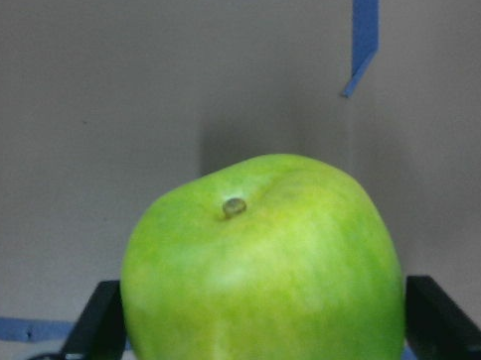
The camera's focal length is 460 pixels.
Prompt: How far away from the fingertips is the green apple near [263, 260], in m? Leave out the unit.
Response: 0.053

